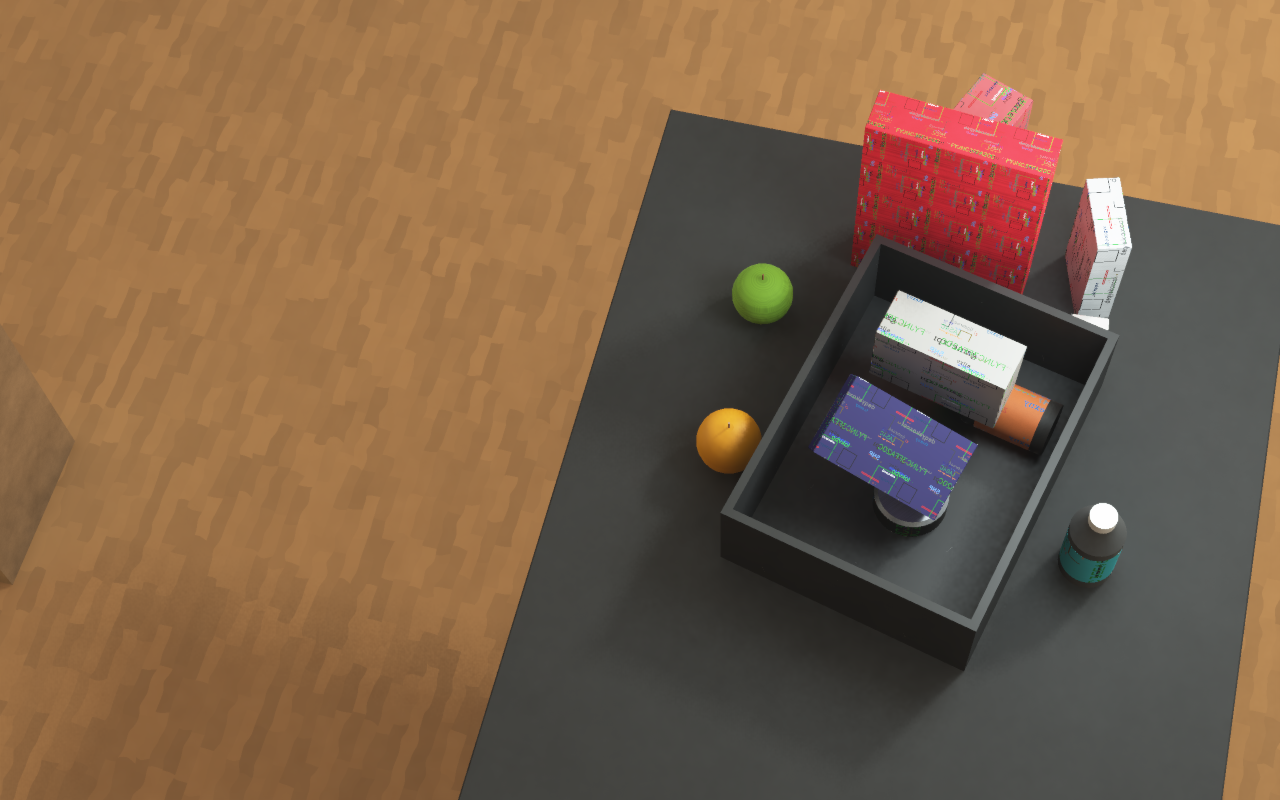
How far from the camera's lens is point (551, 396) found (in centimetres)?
326.8

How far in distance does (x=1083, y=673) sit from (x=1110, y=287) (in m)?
0.46

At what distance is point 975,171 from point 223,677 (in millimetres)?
1486

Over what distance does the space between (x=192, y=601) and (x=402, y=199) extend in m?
0.79

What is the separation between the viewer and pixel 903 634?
2201mm

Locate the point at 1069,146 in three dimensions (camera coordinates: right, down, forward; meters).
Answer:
(0.741, -0.437, 3.459)

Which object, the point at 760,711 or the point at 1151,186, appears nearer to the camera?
the point at 760,711

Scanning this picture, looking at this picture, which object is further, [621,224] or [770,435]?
[621,224]

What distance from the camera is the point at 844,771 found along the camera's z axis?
215.6 centimetres

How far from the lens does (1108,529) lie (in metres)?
2.14

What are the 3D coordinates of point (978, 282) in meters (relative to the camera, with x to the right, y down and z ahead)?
(0.387, -0.134, 2.295)

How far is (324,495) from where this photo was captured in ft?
10.49

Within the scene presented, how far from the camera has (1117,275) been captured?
231.2cm

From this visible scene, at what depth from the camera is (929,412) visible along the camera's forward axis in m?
2.35

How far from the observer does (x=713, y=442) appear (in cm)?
227.6

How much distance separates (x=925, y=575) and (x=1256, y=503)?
1.281 ft

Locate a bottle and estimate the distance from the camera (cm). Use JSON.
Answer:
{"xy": [1092, 545], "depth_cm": 216.3}
